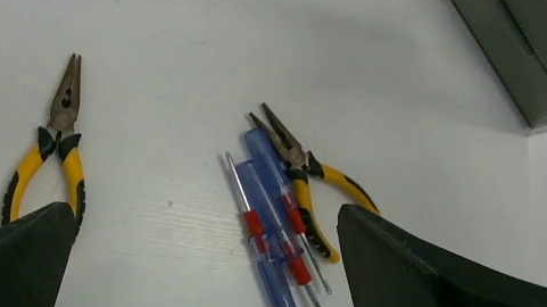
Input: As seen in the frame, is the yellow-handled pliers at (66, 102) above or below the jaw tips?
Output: Above.
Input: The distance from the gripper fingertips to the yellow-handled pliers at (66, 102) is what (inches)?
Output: About 9.8 inches.
